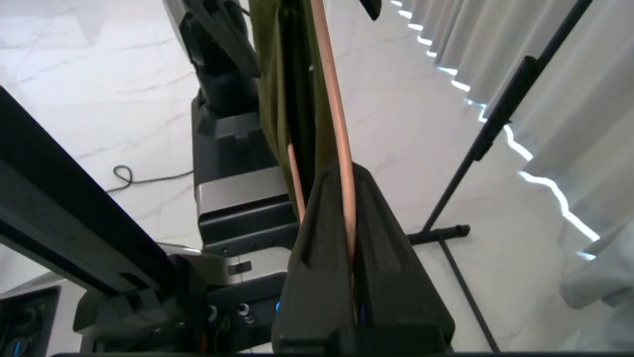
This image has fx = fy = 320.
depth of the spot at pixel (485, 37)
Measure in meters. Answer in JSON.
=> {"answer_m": 1.623}
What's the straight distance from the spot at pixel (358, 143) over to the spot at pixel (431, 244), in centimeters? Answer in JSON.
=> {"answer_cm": 57.2}
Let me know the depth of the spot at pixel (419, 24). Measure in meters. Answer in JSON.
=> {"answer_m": 2.227}
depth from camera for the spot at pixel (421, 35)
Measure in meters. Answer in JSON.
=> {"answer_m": 2.170}
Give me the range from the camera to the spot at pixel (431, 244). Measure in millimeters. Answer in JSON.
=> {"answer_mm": 1204}
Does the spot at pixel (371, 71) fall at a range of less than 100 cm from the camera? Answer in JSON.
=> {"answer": false}
